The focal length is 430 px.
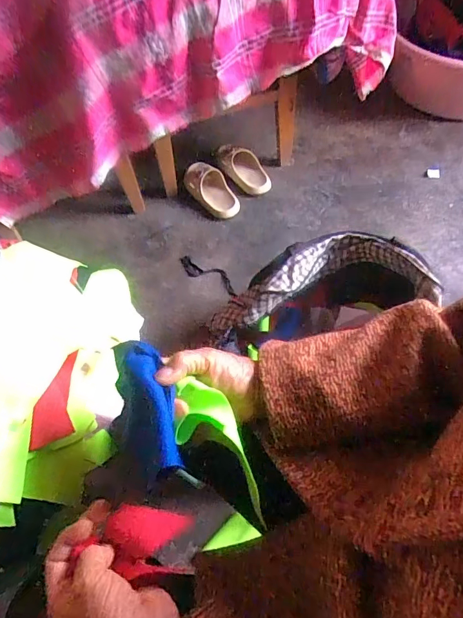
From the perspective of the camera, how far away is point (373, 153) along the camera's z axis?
124.4 centimetres

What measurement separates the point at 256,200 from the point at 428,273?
21.84 inches

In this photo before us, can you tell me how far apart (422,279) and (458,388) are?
442mm

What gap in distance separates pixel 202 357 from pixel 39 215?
36.01 inches

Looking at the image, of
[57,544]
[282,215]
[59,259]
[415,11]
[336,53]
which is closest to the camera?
[57,544]

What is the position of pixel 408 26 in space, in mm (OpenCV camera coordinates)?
(602, -959, 1454)

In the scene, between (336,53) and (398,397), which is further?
(336,53)

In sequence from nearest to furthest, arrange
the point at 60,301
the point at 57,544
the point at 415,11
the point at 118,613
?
1. the point at 118,613
2. the point at 57,544
3. the point at 60,301
4. the point at 415,11

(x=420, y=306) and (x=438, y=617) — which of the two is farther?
(x=420, y=306)

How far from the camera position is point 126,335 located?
520 millimetres

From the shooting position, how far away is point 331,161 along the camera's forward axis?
4.022 feet

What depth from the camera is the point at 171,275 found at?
1.07 metres

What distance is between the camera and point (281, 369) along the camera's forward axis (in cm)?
38.7

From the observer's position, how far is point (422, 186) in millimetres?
1154

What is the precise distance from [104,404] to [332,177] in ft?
3.20

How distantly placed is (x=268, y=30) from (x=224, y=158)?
417 millimetres

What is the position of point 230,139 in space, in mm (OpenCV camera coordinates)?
(-3, -477, 1205)

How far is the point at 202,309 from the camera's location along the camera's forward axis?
3.388 ft

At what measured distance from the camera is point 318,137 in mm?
1249

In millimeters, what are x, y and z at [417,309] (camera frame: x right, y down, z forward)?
(169, 0, 390)

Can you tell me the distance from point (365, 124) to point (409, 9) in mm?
444

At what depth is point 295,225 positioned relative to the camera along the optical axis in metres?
1.14

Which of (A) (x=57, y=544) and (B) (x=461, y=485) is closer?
(B) (x=461, y=485)
